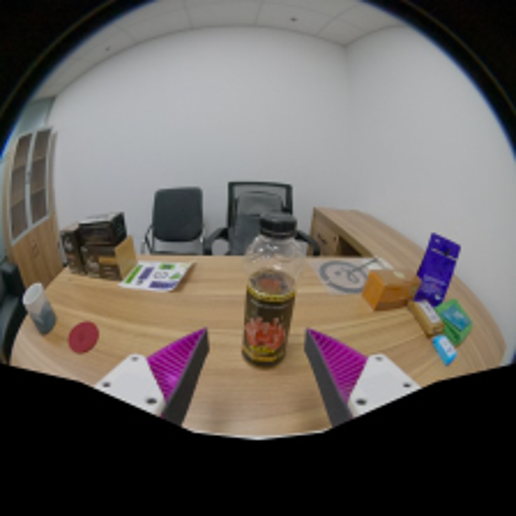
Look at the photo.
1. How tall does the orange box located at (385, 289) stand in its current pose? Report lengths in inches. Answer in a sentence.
It stands 3 in high.
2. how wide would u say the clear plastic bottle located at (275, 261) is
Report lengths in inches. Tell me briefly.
Approximately 2 in.
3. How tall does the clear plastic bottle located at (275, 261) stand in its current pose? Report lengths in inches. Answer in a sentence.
It's 9 in tall.
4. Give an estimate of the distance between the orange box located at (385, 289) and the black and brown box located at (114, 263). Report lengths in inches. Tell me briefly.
Straight line: 26 in.
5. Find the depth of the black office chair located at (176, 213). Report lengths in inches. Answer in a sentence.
It's 53 in away.
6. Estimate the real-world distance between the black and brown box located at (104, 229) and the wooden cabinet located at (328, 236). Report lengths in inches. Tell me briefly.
Estimated: 43 in.
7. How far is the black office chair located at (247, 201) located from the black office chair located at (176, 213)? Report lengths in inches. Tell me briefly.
About 22 in.
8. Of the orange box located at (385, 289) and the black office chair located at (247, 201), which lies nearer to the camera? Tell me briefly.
The orange box, by the look of it.
